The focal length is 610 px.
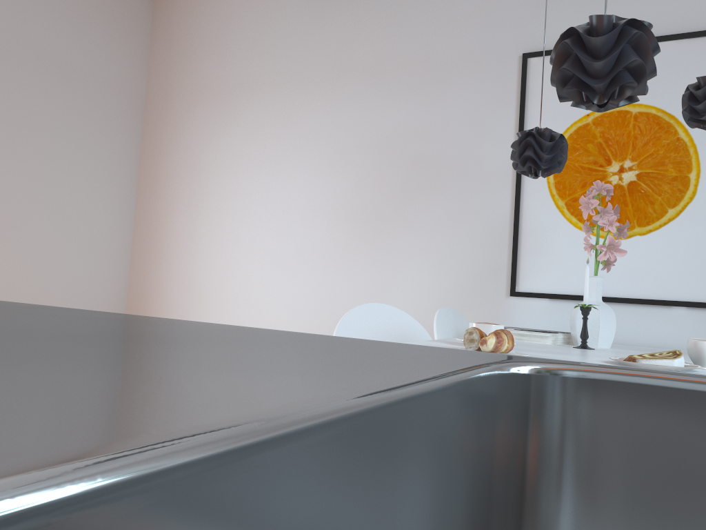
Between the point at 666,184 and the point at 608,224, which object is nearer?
the point at 608,224

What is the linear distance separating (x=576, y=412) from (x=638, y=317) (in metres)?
2.41

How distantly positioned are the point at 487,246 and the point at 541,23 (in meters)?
0.98

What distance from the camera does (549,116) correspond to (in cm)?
258

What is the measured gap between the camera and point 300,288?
3098mm

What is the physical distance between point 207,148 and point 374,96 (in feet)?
3.43

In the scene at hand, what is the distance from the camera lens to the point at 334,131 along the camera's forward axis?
3084 mm

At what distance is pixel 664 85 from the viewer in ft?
7.80

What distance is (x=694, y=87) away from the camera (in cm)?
171

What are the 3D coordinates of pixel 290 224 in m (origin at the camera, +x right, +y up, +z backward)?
(-0.23, 0.17, -3.16)

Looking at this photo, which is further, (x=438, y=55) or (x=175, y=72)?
(x=175, y=72)

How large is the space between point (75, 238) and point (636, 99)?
9.16 ft

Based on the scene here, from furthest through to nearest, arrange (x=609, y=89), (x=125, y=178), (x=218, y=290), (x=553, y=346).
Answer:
1. (x=125, y=178)
2. (x=218, y=290)
3. (x=553, y=346)
4. (x=609, y=89)

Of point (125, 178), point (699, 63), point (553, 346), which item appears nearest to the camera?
point (553, 346)

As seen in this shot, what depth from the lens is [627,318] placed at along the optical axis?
93.6 inches

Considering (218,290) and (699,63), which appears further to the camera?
(218,290)

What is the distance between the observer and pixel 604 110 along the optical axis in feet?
6.18

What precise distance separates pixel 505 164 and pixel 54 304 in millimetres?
2396

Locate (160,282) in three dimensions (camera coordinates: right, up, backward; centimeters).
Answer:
(-102, -14, -356)

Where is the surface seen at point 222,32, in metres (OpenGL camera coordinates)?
(-0.64, 1.29, -3.50)

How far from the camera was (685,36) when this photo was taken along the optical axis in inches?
92.6

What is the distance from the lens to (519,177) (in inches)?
103

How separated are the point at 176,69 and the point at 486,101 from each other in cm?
191
